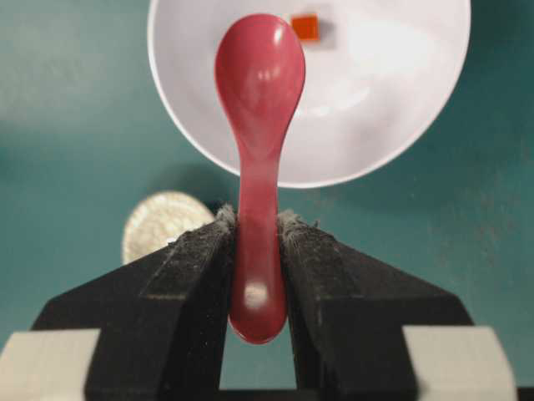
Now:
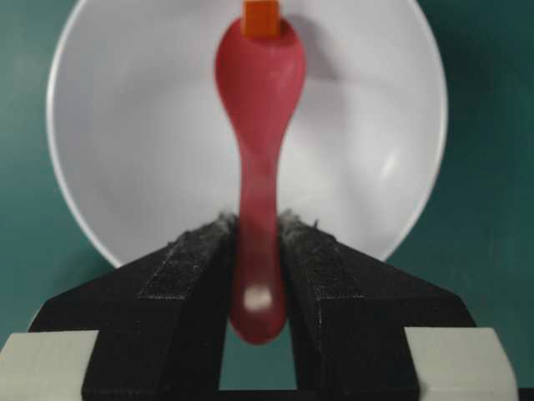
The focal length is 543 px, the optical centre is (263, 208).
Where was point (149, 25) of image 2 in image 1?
out of view
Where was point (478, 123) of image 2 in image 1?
[505, 41]
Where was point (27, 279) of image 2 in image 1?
[123, 195]
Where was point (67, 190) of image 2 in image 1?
[162, 95]
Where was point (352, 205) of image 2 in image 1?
[393, 107]
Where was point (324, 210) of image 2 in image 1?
[370, 116]
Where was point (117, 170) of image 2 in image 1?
[198, 86]
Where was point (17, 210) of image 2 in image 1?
[114, 138]
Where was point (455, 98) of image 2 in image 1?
[483, 21]
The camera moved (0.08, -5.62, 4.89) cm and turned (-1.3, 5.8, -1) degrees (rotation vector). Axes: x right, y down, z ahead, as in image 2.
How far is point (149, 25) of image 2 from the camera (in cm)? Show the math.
Match in image 1: out of view, so can't triangulate
Depth by eye ≈ 23.1 cm
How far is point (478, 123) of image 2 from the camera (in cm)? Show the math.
Match in image 1: (505, 41)
Lens distortion: small
With the camera's turn undone = (505, 41) rotated by (1.3, -5.8, 1) degrees = (446, 38)
Parallax in y = 38 − 123 = -85 px
Pixels from centre = 38 − 208 = -170 px
Depth = (focal length × move down − pixels from centre × move ahead) / parallax = (543 × (-5.62) − (-170) × 4.89) / (-85) = (-3051.66 − (-831.3)) / (-85) = -2220.36 / (-85) = 26.1 cm
